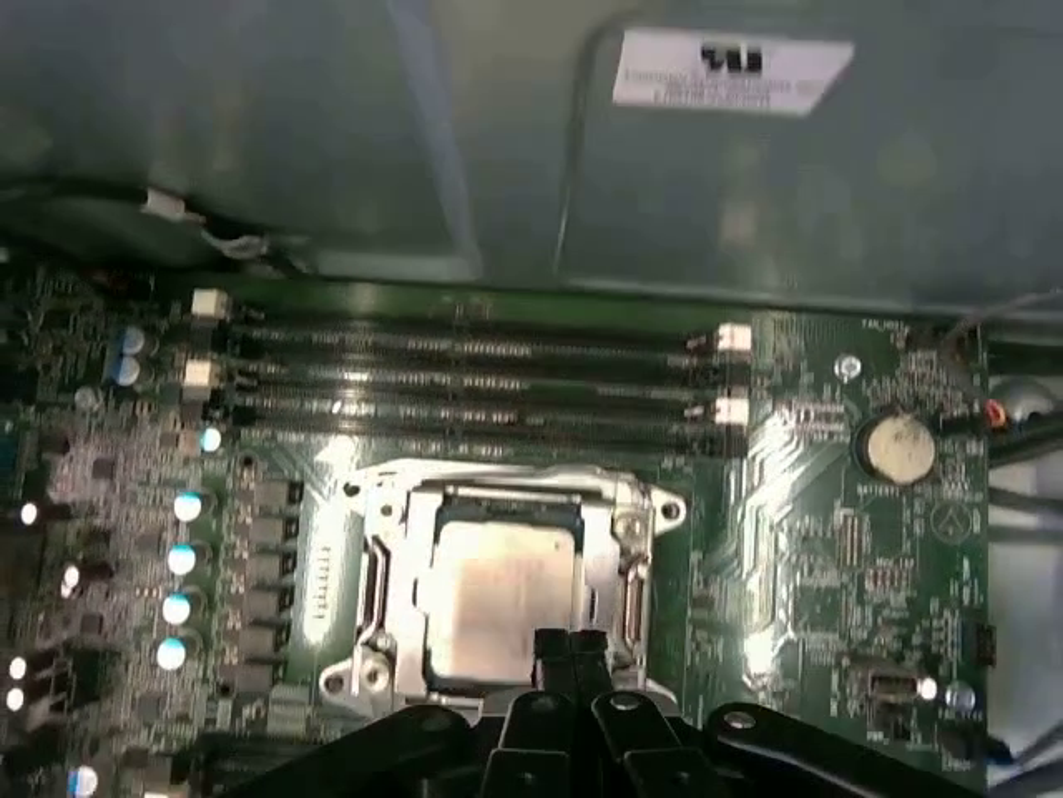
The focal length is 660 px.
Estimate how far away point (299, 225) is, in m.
0.17
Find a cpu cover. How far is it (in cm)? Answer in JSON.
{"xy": [507, 492], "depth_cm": 19.1}
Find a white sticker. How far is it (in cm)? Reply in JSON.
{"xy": [729, 70], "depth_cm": 9.0}
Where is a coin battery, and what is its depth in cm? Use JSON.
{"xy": [901, 448], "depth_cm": 19.1}
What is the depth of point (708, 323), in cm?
19.7
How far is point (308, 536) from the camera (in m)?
0.19
